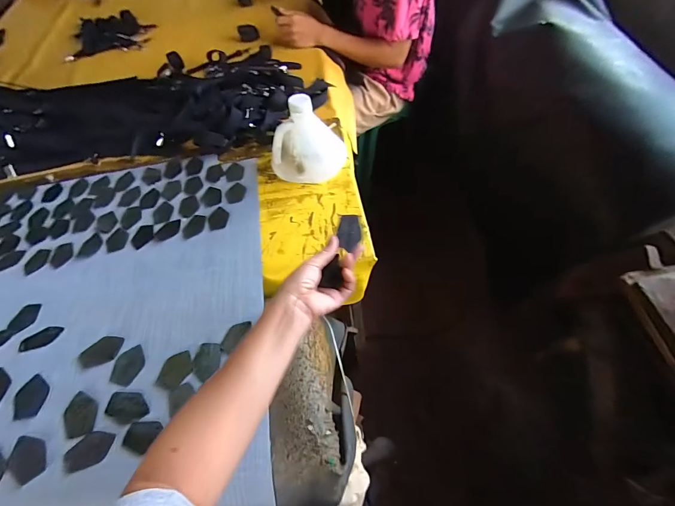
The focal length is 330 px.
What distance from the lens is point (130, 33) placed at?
117.0 cm

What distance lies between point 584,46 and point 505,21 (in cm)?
26.9

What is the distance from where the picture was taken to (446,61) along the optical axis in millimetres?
1221

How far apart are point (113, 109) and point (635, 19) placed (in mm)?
2002

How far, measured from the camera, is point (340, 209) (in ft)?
2.074

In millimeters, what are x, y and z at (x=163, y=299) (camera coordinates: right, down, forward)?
(-279, 74, 537)

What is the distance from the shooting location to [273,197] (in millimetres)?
665

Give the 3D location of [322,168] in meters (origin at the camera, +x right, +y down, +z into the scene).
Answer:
(-0.031, -0.170, 0.670)

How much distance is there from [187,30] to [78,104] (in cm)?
49.0

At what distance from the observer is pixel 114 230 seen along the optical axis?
25.66 inches

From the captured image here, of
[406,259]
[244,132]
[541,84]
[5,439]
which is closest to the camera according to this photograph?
[5,439]

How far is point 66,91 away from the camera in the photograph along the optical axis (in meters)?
0.901

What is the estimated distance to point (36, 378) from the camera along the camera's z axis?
1.509ft

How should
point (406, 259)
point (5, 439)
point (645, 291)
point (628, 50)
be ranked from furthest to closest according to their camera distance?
1. point (406, 259)
2. point (628, 50)
3. point (645, 291)
4. point (5, 439)

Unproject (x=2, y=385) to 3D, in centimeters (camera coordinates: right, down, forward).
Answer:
(-45.3, 17.9, 45.2)

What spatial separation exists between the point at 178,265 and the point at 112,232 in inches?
7.22

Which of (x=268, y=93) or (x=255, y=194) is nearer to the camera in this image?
(x=255, y=194)

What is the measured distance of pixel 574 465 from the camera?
0.827 metres

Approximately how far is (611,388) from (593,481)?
0.231 m

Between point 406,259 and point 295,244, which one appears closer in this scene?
point 295,244

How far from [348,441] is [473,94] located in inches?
47.82

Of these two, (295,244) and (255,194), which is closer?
(295,244)

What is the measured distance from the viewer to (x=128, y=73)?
104.9 centimetres
